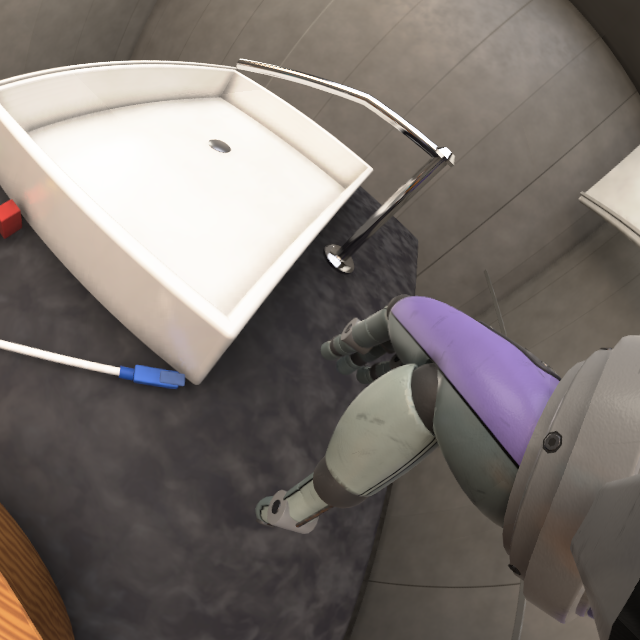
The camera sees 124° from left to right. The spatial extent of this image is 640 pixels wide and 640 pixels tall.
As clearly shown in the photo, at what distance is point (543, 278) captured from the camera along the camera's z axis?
1.414m

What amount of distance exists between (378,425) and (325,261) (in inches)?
19.39

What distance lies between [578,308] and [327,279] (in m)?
1.370

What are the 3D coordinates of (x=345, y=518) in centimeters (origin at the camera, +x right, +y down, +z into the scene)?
(3.0, 23.7, 29.9)

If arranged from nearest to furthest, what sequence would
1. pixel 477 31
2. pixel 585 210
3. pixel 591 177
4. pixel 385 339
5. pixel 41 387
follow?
pixel 385 339 < pixel 41 387 < pixel 477 31 < pixel 591 177 < pixel 585 210

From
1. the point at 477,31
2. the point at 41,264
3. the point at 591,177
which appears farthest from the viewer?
the point at 591,177

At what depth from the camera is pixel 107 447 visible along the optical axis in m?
0.200

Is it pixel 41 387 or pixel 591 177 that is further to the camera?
pixel 591 177

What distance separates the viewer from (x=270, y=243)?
1.496 feet

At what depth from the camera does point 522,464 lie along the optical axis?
1.69 inches

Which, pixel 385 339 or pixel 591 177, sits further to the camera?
pixel 591 177

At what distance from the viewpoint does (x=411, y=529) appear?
1096 millimetres

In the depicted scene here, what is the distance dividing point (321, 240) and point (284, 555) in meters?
0.533

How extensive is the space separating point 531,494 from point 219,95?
1011 millimetres

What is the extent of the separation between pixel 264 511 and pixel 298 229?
0.481 m

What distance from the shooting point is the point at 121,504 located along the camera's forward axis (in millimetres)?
180

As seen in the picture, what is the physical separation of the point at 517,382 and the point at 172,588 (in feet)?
0.980

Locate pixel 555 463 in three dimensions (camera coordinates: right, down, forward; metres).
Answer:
(0.039, 0.024, 0.034)

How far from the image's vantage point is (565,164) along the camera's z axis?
104.4 centimetres

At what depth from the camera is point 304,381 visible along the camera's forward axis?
0.377 m

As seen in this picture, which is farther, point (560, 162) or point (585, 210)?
point (585, 210)

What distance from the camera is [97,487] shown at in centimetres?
17.5

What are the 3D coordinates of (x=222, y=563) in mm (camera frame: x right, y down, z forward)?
(-91, 226, 200)
